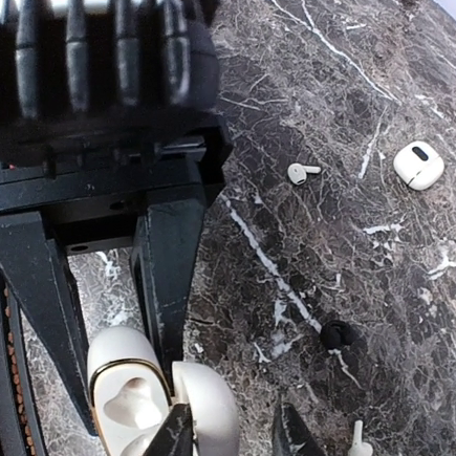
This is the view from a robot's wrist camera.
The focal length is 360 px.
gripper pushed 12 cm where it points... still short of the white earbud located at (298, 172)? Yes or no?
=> yes
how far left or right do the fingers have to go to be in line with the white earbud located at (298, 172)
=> right by 5.7 cm
